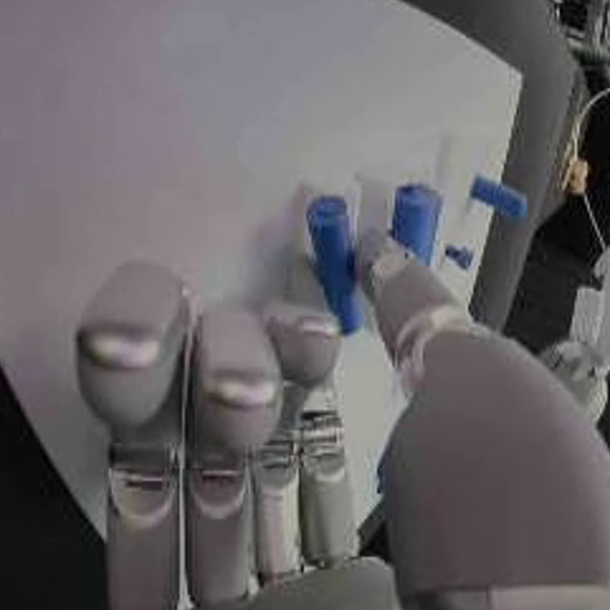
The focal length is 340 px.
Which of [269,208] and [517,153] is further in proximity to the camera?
[517,153]

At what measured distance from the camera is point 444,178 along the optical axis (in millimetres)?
223

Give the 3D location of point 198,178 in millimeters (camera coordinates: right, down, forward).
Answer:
(-36, -34, 110)

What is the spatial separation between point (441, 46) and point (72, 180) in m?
0.194

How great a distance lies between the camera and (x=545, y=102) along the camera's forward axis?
374 millimetres

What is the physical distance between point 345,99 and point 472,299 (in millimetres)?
329

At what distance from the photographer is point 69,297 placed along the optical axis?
91 mm

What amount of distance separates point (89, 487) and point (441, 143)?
24.3cm

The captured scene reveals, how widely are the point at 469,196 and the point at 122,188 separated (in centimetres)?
26.1

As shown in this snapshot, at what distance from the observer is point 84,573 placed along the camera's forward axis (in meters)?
0.121

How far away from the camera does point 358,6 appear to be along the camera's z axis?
12.7 centimetres

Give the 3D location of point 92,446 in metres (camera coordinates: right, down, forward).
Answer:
(-0.080, 0.038, 0.109)

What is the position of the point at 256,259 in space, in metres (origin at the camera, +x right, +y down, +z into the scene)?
(-0.020, -0.015, 0.139)

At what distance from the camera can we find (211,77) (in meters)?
0.101

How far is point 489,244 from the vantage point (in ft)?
1.231

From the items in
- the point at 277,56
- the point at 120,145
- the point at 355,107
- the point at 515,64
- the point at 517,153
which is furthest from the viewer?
the point at 517,153

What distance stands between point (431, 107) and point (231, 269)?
0.470 ft

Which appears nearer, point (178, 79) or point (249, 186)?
point (178, 79)

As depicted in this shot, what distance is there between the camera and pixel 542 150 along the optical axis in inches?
17.36

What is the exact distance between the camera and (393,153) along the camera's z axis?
17.6 cm

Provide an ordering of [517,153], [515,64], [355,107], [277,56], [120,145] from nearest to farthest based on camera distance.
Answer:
[120,145], [277,56], [355,107], [515,64], [517,153]

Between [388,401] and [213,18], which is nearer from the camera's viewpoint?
[213,18]
